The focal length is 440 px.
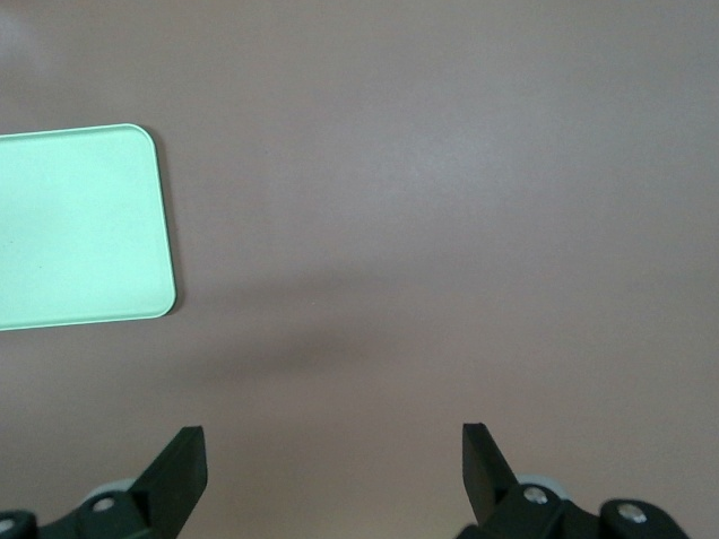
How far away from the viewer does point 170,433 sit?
2.120 ft

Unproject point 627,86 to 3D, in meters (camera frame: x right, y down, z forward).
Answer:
(0.352, -0.240, 0.566)

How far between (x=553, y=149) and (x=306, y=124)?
330 mm

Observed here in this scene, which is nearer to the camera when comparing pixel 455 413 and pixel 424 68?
pixel 424 68

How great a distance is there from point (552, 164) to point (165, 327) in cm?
58.2

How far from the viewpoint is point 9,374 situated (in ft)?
2.106

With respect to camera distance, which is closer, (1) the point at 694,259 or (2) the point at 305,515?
(1) the point at 694,259

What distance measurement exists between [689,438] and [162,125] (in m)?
0.866

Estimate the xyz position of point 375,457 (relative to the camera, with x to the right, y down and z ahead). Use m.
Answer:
(0.024, 0.277, 0.641)

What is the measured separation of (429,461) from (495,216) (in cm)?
36.8

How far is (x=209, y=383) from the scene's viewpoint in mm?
635

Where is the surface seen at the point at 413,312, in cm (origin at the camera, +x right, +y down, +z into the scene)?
(7.5, 6.0, 61.2)

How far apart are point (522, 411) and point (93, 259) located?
649 mm

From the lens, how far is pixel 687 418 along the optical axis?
2.033 feet

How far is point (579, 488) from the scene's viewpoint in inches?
25.13

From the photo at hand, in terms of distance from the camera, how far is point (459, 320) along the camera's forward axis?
0.612 meters

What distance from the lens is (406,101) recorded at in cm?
57.7

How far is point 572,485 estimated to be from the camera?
0.638 metres

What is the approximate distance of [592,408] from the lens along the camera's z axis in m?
0.622

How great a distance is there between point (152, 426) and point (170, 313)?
0.578 ft

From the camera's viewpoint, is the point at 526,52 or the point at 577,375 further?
the point at 577,375
